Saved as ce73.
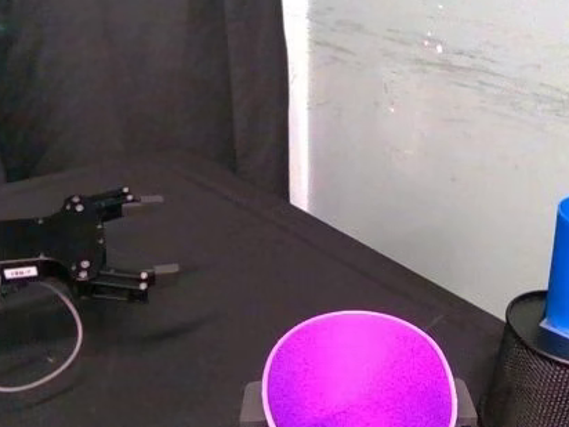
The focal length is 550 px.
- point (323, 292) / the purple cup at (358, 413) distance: 15.4 inches
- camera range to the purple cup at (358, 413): 6.8 inches
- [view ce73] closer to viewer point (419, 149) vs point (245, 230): point (245, 230)
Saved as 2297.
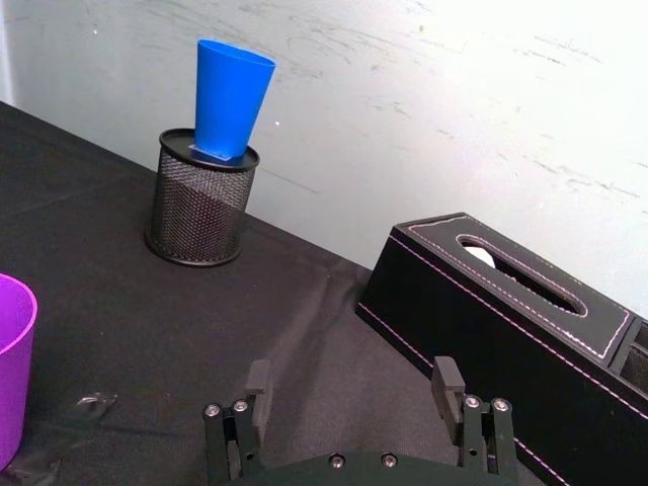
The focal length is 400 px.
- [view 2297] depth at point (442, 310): 11.9 inches
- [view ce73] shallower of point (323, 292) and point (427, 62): point (323, 292)
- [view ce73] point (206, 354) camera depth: 18.8 inches
